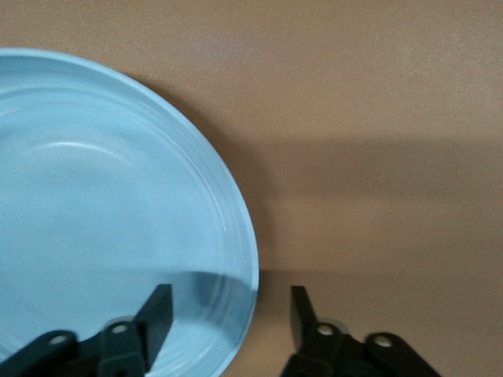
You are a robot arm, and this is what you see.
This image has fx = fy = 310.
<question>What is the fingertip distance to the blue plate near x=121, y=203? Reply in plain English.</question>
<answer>The gap between the jaw tips and the blue plate near x=121, y=203 is about 0.078 m.</answer>
